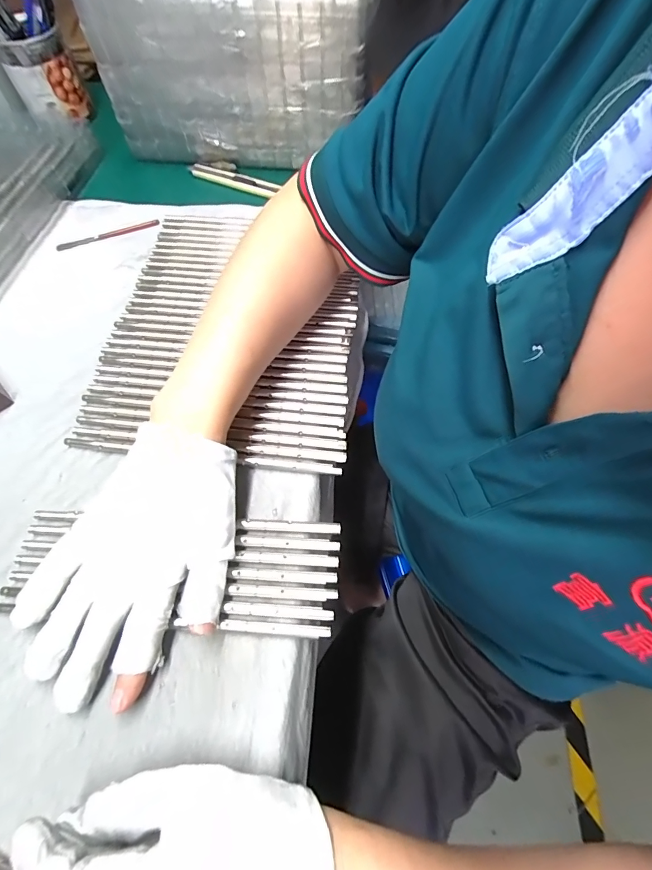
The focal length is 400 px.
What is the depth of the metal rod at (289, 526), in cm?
27.5
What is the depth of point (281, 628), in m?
0.243
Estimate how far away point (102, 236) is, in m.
0.430
